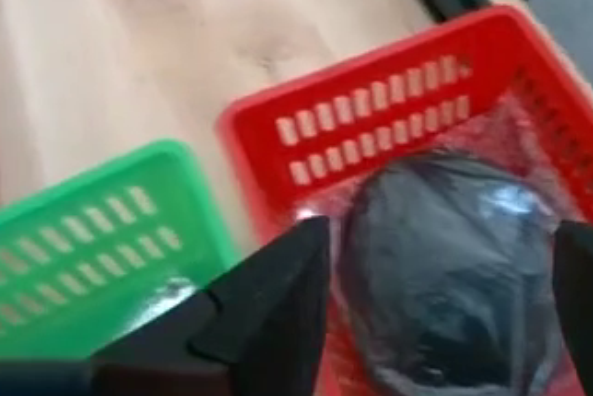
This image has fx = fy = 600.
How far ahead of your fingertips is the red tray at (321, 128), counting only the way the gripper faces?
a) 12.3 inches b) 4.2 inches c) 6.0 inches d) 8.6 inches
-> b)
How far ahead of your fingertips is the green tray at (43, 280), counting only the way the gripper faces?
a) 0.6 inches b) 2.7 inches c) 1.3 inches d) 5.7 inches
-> b)
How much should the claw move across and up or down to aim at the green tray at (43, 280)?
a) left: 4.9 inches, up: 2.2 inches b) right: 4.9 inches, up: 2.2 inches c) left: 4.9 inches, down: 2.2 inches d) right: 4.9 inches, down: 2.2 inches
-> c)
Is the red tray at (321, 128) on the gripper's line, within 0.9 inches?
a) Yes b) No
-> b)
